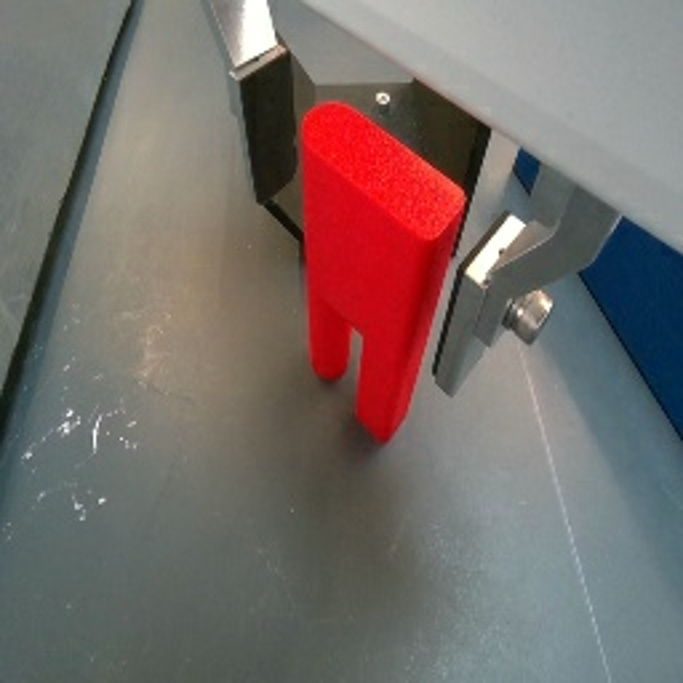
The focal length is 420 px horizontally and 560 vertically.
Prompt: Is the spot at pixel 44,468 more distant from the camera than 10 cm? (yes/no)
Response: yes

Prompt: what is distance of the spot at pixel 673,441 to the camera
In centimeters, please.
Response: roughly 19.3 cm

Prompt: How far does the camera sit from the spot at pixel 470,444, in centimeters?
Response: roughly 19.1 cm

